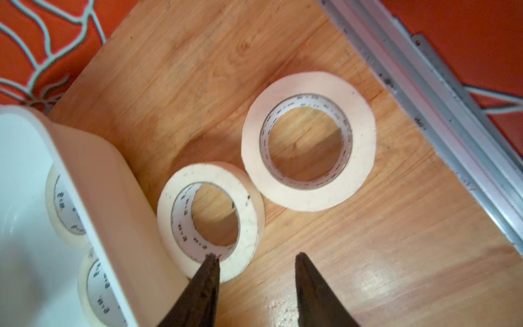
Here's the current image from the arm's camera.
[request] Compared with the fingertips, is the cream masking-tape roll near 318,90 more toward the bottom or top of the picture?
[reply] Top
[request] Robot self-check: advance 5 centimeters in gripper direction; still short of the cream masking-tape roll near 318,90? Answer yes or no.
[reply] Yes
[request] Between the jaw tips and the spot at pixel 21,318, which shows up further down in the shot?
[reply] The spot at pixel 21,318
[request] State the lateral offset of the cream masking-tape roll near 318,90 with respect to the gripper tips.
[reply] Right by 5.4 centimeters
